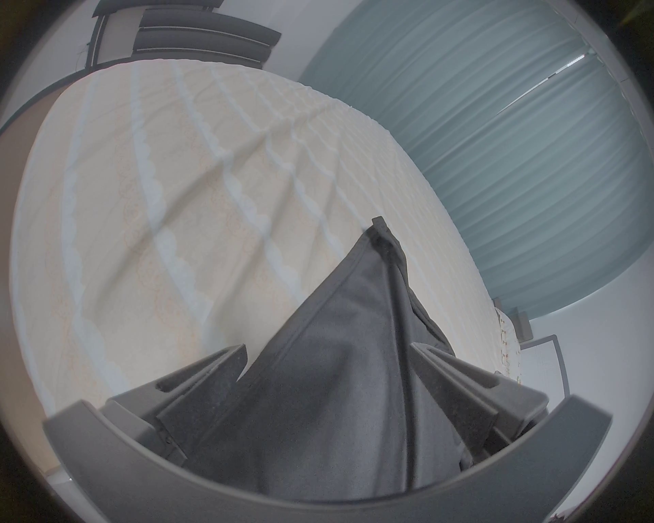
The surface at (x=269, y=111) closer than 400 millimetres to the lens? Reply YES or NO.
Answer:
YES
The surface at (x=480, y=208) closer than 2000 millimetres to the lens? Reply YES or NO.
Answer:
YES
The surface at (x=462, y=160) closer than 700 millimetres to the lens? Reply YES or NO.
Answer:
NO
The surface at (x=451, y=179) closer than 540 millimetres to the lens? Reply YES or NO.
Answer:
NO
